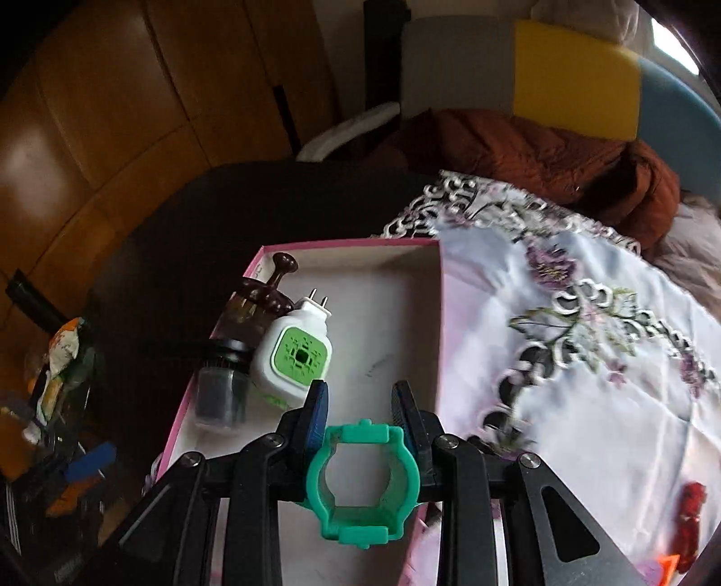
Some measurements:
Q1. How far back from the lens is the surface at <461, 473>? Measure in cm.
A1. 6.3 cm.

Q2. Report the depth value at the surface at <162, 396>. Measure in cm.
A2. 22.5 cm.

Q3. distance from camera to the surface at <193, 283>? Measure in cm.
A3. 32.0 cm.

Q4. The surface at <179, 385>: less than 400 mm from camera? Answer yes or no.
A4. Yes.

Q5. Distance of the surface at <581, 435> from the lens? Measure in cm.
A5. 13.8 cm.

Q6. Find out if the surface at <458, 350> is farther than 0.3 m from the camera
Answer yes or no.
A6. No.

